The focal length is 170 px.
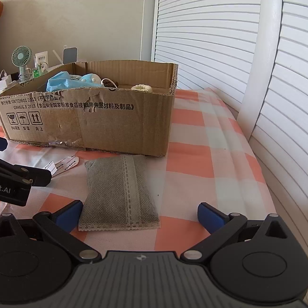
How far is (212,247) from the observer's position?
0.198 ft

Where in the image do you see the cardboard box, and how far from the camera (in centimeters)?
(109,125), 18.2 centimeters

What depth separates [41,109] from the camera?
175 millimetres

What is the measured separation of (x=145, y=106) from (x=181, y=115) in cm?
14.9

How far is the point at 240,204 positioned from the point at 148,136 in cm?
11.9

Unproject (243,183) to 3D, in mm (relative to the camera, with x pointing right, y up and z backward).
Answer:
(102, -33, -182)

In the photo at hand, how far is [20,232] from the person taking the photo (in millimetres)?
57

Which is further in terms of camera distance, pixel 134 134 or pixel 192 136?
pixel 192 136

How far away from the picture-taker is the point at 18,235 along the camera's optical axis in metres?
0.053

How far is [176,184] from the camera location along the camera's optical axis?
0.577 ft

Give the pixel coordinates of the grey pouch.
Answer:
[118,192]

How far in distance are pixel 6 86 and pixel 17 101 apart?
0.692 meters

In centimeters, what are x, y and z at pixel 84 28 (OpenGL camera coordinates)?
(-35.4, 68.0, -72.0)

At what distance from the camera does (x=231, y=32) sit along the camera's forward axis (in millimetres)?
333

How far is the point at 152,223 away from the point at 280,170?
248 mm

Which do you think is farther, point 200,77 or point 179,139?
point 200,77

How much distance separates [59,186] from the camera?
163mm

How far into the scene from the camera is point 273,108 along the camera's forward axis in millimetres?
248

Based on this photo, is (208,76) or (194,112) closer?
(194,112)
